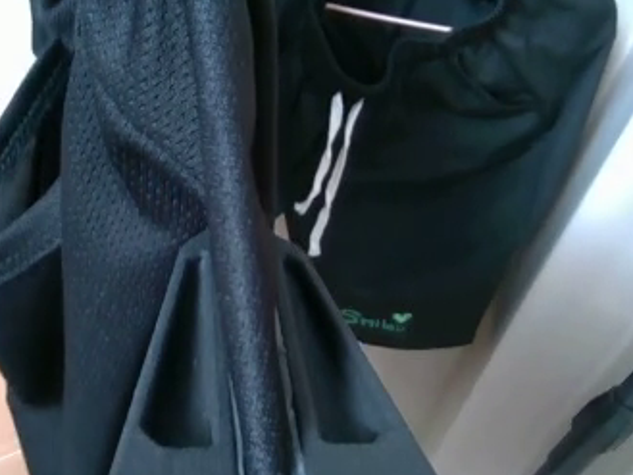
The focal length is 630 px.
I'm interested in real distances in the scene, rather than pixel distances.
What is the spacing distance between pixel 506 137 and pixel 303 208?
0.683 ft

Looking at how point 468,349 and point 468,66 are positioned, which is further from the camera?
point 468,349

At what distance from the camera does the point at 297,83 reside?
56.5 centimetres

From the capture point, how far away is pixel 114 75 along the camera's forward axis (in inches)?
5.10

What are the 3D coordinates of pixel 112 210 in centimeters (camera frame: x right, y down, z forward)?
(-4.6, -0.6, 13.5)

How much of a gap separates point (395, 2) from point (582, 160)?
23.5cm

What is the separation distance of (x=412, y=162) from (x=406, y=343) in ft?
0.758

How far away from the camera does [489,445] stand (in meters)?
0.883

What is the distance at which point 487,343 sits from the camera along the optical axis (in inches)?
31.79

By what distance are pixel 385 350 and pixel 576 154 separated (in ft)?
1.356

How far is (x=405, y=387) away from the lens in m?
0.965

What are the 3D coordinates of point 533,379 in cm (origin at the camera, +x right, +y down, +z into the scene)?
(25.3, 17.1, 78.4)

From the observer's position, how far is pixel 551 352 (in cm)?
75.2

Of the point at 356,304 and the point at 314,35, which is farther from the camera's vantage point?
the point at 356,304

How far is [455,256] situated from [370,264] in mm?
88

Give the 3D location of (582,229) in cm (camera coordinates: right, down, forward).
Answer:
(25.4, -0.6, 66.4)

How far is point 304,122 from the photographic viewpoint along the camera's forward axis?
580 mm

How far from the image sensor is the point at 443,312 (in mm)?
740

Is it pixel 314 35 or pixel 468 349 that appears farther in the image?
pixel 468 349

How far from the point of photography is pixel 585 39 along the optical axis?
59.9 cm

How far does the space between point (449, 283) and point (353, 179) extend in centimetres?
16.1
